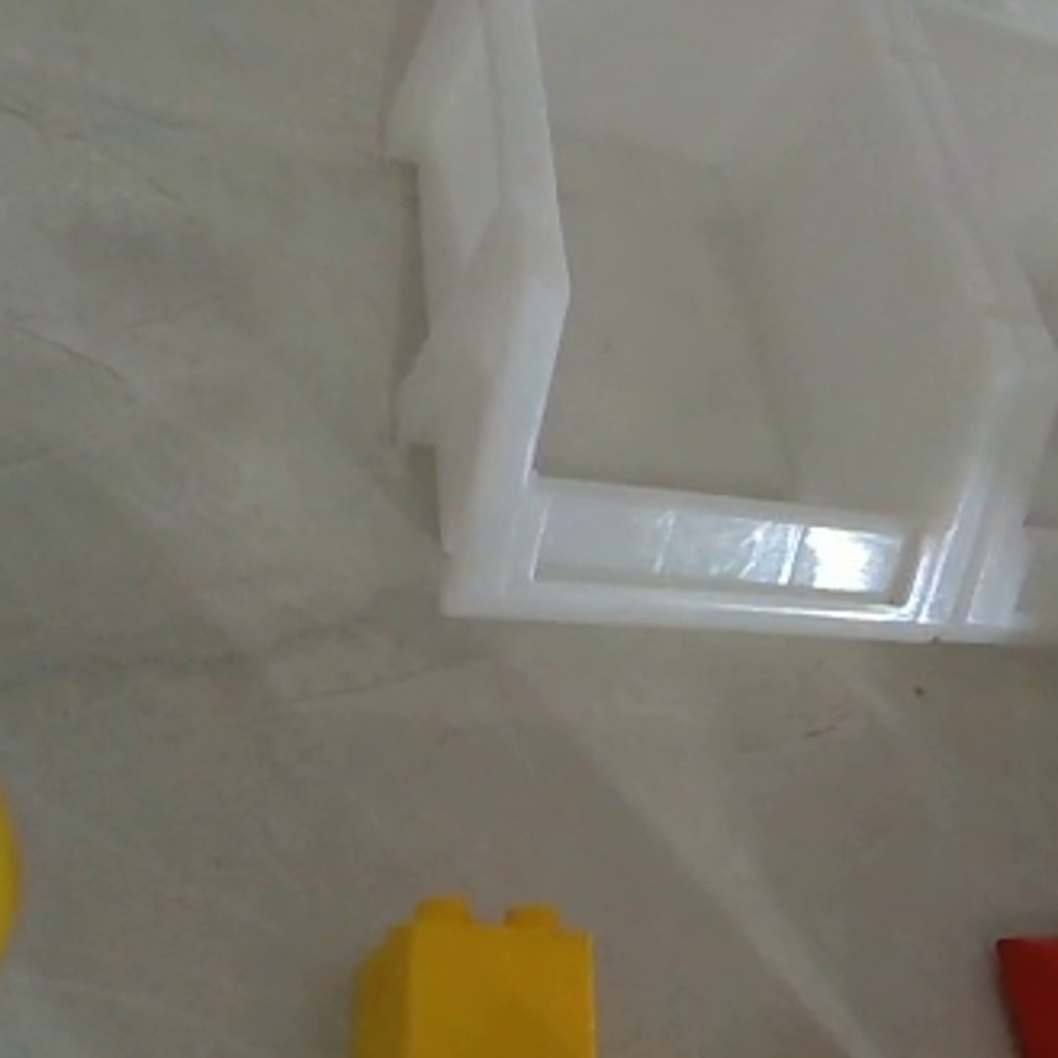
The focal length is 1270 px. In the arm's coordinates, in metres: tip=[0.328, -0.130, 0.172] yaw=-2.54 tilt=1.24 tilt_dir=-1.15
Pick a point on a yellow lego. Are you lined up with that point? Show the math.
Yellow lego: pixel (474, 1008)
Going straight down, the gripper lands: below the picture
Error right in the picture ≈ 0.031 m
Error up in the picture ≈ 0.021 m
Picture right, in the arm's axes = (cos(yaw), sin(yaw)) = (cos(-2.54), sin(-2.54)) = (-0.824, -0.566)
Picture up, in the arm's axes = (-sin(yaw), cos(yaw)) = (0.566, -0.824)
Move = error right · picture right + error up · picture up = 0.031 · (-0.824, -0.566) + 0.021 · (0.566, -0.824) = (-0.014, -0.035) m
Goal = tip + move = (0.328, -0.130) + (-0.014, -0.035) = (0.314, -0.165) m
Length of the move = √((-0.014)² + (-0.035)²) = 0.038 m
Lined up (within 0.02 m)? 0.038 ≥ 0.02, so no
